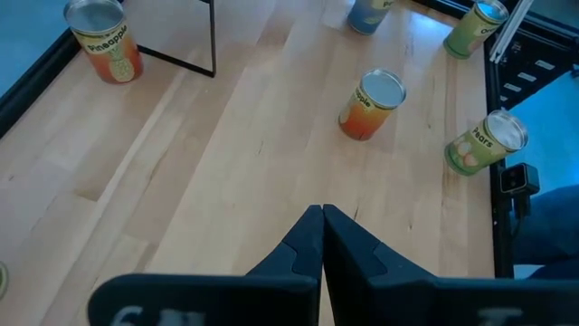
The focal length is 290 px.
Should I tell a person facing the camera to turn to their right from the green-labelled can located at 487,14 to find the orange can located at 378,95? yes
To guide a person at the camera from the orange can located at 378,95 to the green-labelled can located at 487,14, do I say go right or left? right
